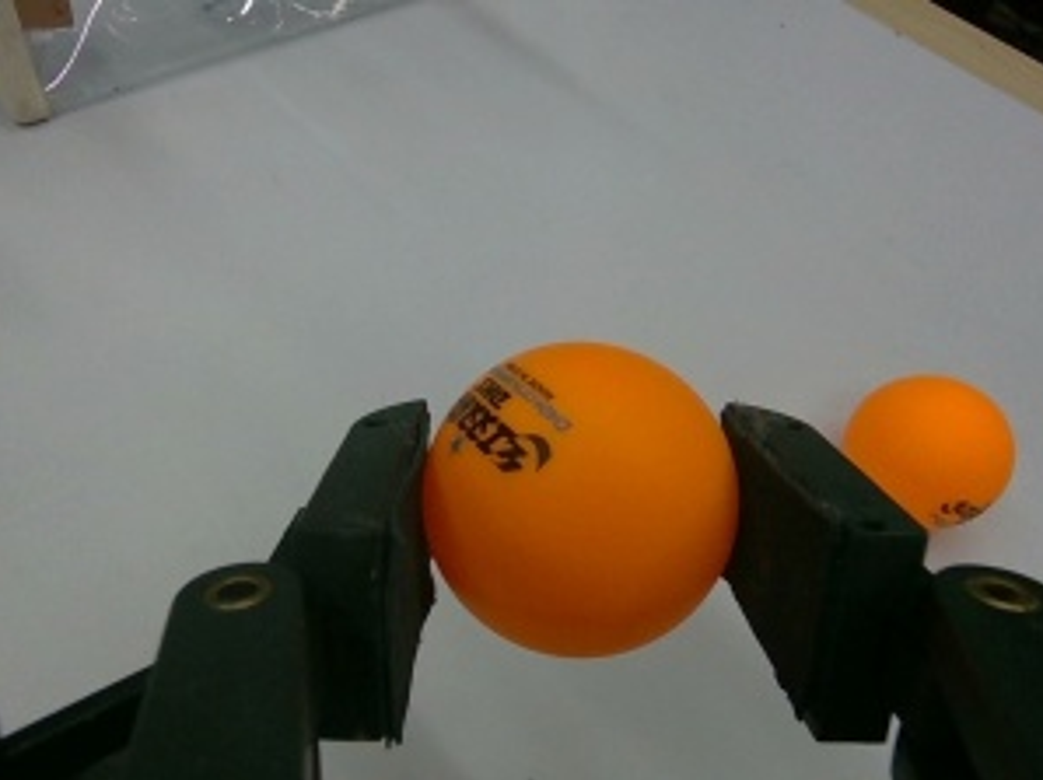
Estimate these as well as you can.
> teleop here, will the orange ball at <579, 480> fit between the pads at 0.02m open? (yes/no)
No.
> What depth would a depth sensor at the camera report for the orange ball at <579, 480>?
0.069m.
